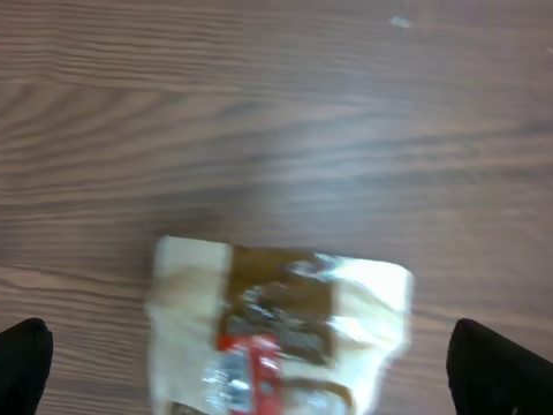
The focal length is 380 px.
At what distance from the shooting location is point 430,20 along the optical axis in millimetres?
242

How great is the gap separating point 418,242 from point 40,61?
0.271 meters

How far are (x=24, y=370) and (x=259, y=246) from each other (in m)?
0.169

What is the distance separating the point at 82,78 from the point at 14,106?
49mm

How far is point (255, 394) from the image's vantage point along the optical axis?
0.208 meters

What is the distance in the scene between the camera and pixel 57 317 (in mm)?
236

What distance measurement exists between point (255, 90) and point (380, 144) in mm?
87

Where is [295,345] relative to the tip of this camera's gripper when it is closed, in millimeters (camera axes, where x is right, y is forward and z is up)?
(20, 121, -45)

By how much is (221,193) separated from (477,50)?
0.602ft

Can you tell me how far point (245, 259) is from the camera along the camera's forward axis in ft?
0.779

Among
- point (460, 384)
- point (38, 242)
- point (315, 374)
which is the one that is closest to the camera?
point (460, 384)

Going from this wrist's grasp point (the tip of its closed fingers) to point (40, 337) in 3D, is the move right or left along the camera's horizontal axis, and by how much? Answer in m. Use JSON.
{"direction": "left", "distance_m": 0.048}

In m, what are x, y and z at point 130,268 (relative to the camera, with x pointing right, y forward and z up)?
(-0.095, 0.237, -0.040)

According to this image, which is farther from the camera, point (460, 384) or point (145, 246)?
point (145, 246)

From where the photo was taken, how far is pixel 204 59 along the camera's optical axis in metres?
0.236

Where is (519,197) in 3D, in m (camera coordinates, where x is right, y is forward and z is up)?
(0.151, 0.247, 0.006)

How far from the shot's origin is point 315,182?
0.241 m

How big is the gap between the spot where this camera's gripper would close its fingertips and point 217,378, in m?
0.137

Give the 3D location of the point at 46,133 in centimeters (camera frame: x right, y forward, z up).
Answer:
(-15.1, 23.3, 4.9)

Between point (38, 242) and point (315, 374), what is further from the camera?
point (38, 242)

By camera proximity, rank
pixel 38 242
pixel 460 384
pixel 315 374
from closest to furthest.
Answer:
pixel 460 384 → pixel 315 374 → pixel 38 242

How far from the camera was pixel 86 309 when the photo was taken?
237mm

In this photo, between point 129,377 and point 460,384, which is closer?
point 460,384

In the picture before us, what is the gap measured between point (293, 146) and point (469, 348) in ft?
0.570

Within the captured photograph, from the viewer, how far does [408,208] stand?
0.244 meters

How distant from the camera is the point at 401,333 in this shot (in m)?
0.231

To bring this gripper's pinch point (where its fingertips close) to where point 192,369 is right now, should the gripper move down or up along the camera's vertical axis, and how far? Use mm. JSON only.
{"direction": "down", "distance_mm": 61}
